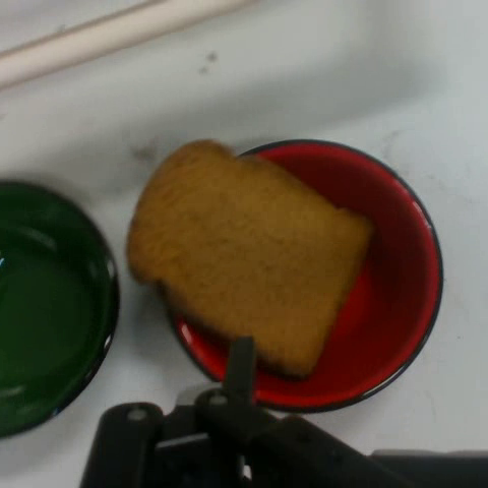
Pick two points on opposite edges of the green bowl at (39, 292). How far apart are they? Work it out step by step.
Physical size ≈ 13.7 cm
Edge pixels: (39, 187), (39, 423)
Size in the image = 423 - 187 = 236 px
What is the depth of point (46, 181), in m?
0.441
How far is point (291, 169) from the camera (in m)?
0.362
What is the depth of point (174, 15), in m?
0.318
